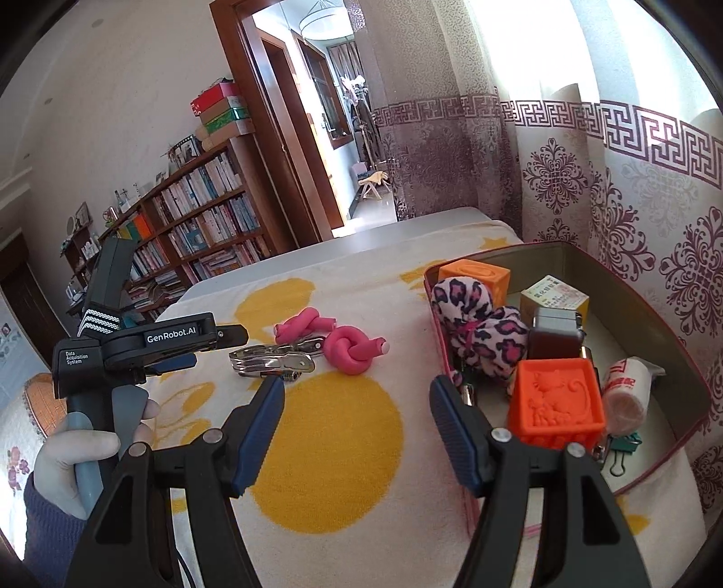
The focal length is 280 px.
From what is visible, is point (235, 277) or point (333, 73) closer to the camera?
point (235, 277)

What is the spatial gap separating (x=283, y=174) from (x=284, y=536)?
1530 mm

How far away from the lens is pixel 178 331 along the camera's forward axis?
15.3cm

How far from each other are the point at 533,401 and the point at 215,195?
160.3 cm

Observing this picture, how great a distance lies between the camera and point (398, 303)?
13.03 inches

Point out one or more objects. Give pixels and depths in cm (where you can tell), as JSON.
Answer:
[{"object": "clamp", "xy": [276, 360], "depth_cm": 27.0}, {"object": "red tin container", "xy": [630, 320]}, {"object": "leopard-print cloth", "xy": [479, 330], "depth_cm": 18.2}]

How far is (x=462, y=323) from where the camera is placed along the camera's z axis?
0.189 meters

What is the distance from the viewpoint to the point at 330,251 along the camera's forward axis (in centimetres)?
55.6

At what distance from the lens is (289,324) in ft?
1.069

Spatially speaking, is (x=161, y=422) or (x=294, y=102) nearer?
(x=161, y=422)

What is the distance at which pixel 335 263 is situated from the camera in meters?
0.488

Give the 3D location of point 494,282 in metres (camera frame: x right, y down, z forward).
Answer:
(0.110, -0.021, 0.201)

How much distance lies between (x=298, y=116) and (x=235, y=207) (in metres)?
1.272

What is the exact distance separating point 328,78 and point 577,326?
13.809 ft

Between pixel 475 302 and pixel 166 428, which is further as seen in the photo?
pixel 166 428

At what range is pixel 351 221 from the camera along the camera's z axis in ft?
9.532

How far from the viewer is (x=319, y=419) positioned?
0.227m

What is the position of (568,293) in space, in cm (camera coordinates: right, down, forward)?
(17.7, -1.3, 18.2)
